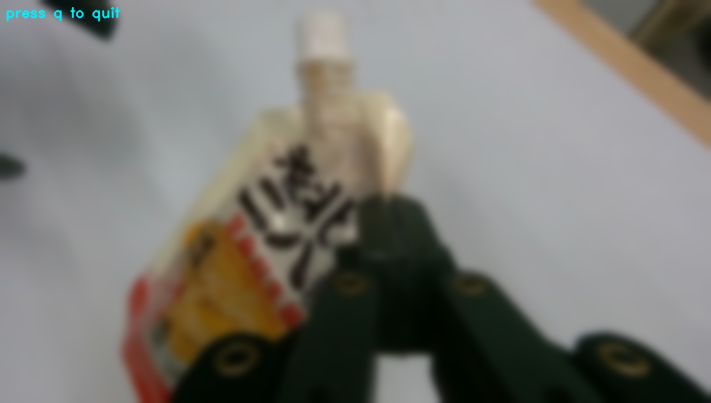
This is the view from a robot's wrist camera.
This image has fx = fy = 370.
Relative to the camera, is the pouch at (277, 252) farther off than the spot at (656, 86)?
No
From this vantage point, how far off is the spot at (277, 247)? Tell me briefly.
4.3 inches from the camera.
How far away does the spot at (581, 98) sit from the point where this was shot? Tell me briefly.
11.4 inches from the camera.
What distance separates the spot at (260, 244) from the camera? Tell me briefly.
That's 4.3 inches.
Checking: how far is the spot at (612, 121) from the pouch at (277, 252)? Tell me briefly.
I get 11.5 inches.
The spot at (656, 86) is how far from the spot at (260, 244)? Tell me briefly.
That's roughly 15.8 inches.
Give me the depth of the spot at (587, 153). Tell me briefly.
10.3 inches, roughly.
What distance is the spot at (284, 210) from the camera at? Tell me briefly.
About 4.5 inches from the camera.
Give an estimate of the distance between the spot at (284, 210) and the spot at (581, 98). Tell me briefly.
Approximately 11.1 inches.
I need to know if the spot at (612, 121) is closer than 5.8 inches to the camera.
No
